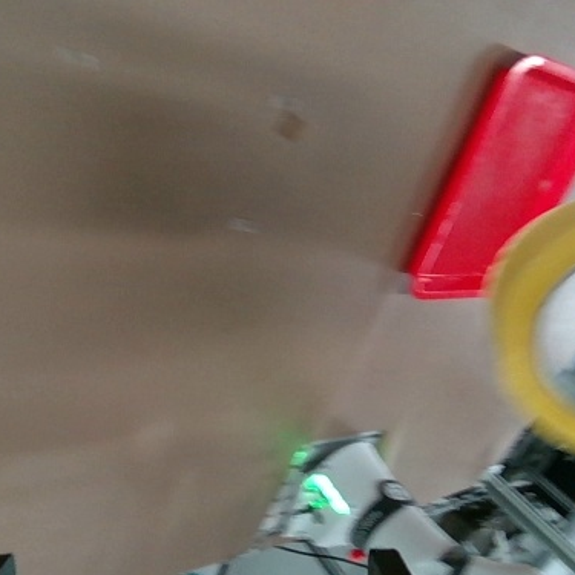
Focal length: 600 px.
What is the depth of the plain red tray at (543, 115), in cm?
79.7
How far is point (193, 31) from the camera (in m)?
0.501
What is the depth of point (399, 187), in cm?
74.8
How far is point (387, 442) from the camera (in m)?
1.153
